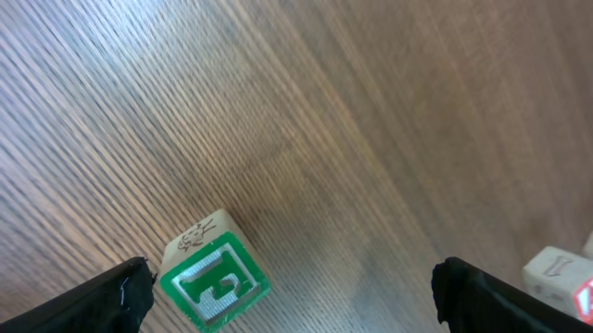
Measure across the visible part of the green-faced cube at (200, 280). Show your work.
Real size: about 3.0 cm
Edge pixels: (174, 300), (250, 246)
Size in the image = sqrt((250 - 174)^2 + (300 - 246)^2) = 93 px
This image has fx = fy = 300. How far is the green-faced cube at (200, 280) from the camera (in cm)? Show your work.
Distance = focal length * real size / size in the image = 300 * 3.0 / 93 = 9.7 cm
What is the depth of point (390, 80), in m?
0.151
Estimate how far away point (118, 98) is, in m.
0.115
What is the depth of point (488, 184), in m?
0.182
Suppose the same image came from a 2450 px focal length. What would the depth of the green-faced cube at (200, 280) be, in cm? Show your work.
Distance = focal length * real size / size in the image = 2450 * 3.0 / 93 = 79.0 cm
